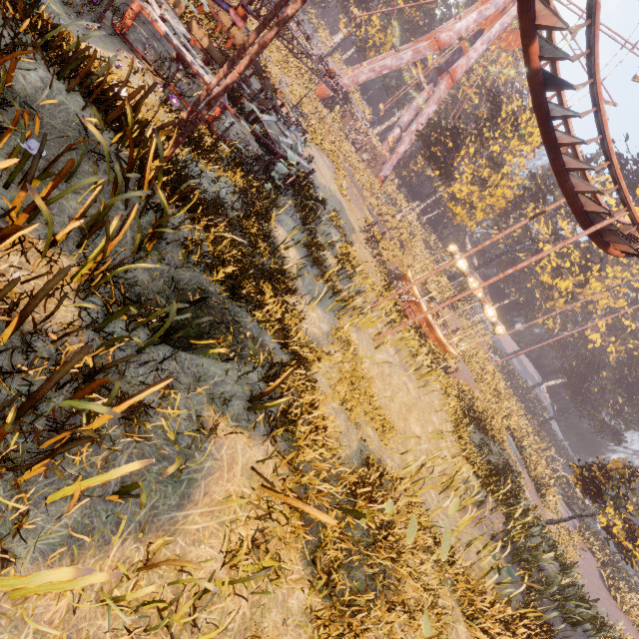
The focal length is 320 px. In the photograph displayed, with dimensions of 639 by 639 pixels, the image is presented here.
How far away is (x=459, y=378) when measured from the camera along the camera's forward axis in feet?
83.2

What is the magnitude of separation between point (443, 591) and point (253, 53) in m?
11.0

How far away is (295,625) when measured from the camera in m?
3.99

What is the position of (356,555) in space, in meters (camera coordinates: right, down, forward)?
(0.59, 3.71, 5.02)

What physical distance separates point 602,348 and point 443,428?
204ft

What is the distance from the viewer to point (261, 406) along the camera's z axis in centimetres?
440

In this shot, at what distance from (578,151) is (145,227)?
13.7m

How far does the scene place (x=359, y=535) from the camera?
5.47 metres

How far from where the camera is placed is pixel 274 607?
390 cm

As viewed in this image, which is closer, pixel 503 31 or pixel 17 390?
pixel 17 390

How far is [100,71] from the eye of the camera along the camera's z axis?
5.29 m

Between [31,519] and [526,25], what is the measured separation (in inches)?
497

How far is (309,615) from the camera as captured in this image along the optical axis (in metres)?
4.23

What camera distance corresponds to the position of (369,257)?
22656mm

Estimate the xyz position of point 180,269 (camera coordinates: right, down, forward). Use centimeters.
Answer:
(-225, -81, 515)

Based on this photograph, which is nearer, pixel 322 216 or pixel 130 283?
pixel 130 283

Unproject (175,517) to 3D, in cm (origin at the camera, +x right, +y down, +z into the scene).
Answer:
(-156, 214, 346)

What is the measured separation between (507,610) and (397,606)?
5098mm

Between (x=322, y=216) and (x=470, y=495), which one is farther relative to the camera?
(x=322, y=216)

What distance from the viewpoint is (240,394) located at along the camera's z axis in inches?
186

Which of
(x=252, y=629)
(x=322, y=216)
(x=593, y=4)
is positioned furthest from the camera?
(x=322, y=216)

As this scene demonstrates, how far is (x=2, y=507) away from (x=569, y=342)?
264 ft

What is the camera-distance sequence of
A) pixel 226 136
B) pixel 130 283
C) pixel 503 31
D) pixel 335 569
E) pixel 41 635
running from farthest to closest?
pixel 503 31 → pixel 226 136 → pixel 335 569 → pixel 130 283 → pixel 41 635
